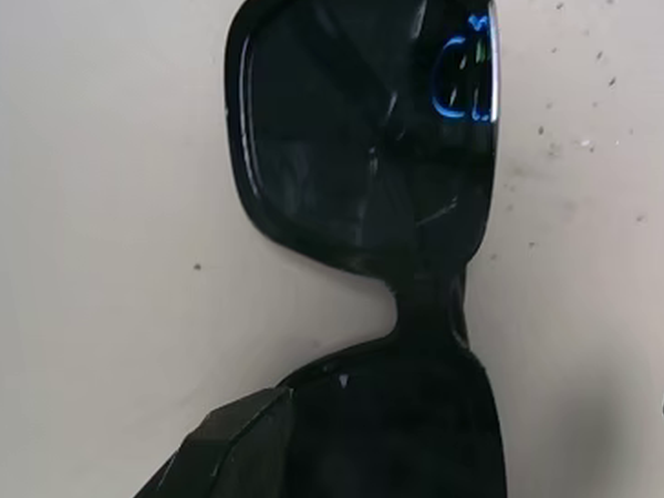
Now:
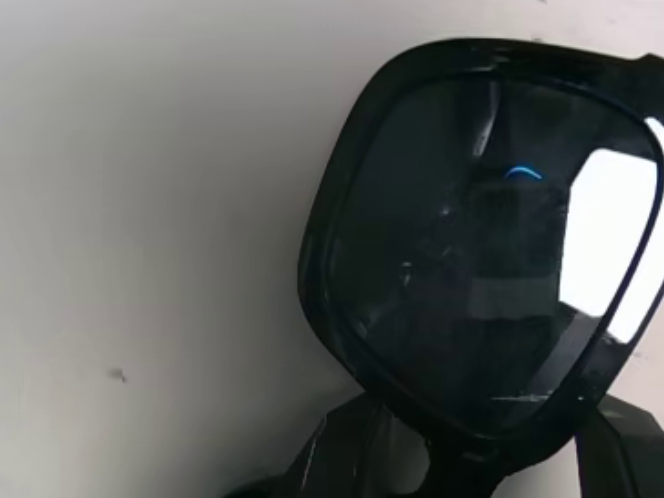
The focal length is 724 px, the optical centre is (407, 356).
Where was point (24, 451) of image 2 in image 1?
[129, 334]
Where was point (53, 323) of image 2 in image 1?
[140, 224]
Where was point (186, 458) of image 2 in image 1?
[255, 335]
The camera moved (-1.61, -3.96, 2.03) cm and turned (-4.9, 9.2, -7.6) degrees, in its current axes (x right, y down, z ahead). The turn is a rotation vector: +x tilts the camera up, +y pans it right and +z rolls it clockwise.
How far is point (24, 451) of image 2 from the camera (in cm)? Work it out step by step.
In image 1: (129, 334)
Lens distortion: small
Without the rotation = (129, 334) rotated by (4.9, -9.2, 7.6) degrees = (-7, 219)
Disparity in y = 219 - 451 = -232 px
Pixels from centre = 219 - 356 = -137 px
Depth = (focal length * move down - pixels from centre * move ahead) / disparity = (724 * (-3.96) - (-137) * 2.03) / (-232) = (-2867.04 - (-278.11)) / (-232) = -2588.93 / (-232) = 11.2 cm
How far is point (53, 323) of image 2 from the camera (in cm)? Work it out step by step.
In image 1: (140, 224)
Lens distortion: small
Without the rotation = (140, 224) rotated by (4.9, -9.2, 7.6) degrees = (17, 100)
Disparity in y = 100 - 323 = -223 px
Pixels from centre = 100 - 356 = -256 px
Depth = (focal length * move down - pixels from centre * move ahead) / disparity = (724 * (-3.96) - (-256) * 2.03) / (-223) = (-2867.04 - (-519.68)) / (-223) = -2347.36 / (-223) = 10.5 cm
